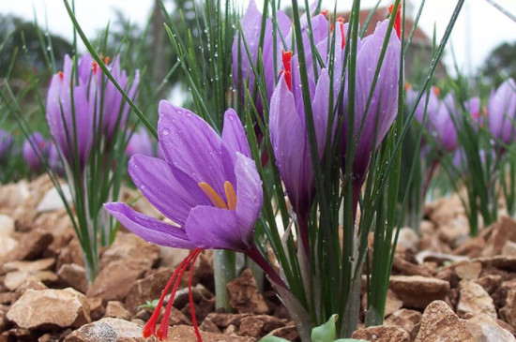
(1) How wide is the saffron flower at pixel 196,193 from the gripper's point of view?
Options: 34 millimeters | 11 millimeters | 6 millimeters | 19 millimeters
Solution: 34 millimeters
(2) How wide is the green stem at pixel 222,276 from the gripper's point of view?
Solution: 6 millimeters
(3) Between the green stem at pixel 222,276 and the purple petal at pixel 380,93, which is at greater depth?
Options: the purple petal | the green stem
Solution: the green stem
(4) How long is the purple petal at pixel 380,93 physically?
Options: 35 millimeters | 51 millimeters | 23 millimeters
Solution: 35 millimeters
